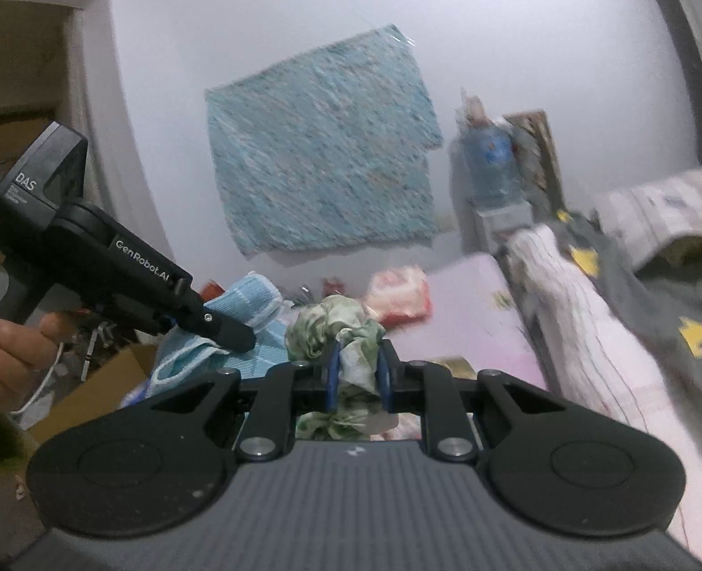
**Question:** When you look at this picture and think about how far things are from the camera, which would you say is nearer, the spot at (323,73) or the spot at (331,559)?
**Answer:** The spot at (331,559).

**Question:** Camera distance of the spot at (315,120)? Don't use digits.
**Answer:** One hundred sixty-one centimetres.

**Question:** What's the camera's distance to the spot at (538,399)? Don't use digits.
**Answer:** Seven centimetres.

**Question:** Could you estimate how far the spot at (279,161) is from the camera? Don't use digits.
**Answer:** One hundred sixty-seven centimetres.

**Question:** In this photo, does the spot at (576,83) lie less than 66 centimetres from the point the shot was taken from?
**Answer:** No.

